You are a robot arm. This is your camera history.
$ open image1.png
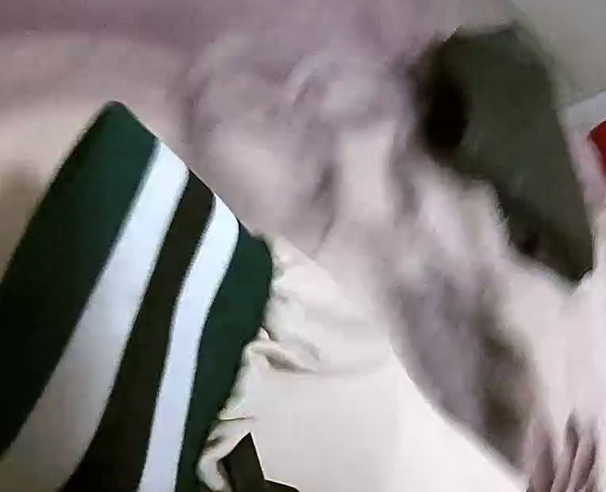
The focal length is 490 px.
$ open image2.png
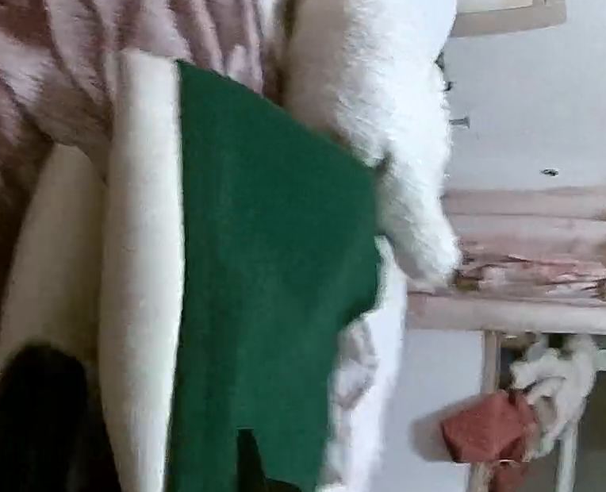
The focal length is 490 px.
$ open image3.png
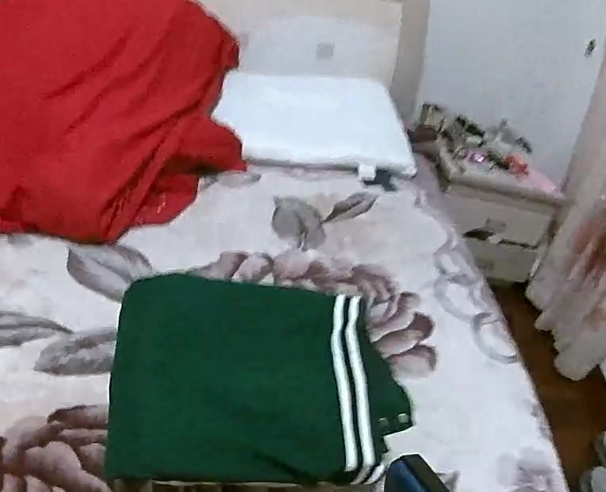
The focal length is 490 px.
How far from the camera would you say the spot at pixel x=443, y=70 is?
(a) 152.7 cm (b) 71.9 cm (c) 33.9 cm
a

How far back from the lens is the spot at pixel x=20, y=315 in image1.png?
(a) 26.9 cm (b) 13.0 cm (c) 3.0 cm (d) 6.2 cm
d

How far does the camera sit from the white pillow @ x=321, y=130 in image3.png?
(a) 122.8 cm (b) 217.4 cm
a

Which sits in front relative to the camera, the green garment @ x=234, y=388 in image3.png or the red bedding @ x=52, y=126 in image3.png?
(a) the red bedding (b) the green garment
b

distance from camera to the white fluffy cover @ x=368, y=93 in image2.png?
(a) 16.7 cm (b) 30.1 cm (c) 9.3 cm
b

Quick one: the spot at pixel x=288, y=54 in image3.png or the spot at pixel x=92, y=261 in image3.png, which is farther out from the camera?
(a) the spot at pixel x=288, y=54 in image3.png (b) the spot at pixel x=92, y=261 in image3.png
a

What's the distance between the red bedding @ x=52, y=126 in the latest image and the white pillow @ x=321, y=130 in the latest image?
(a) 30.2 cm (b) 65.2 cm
b

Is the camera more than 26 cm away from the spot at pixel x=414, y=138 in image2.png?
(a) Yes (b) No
a

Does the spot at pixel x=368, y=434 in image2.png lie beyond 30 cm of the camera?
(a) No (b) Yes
b

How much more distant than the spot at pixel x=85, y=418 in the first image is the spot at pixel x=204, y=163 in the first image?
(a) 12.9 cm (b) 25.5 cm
a

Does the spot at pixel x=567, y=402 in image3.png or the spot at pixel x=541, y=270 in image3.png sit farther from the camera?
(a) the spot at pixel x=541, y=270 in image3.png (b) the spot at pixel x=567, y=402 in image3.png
a

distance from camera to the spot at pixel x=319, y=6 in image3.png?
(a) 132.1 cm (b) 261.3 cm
a

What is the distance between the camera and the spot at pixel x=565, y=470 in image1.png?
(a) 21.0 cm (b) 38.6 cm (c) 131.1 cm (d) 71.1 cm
b

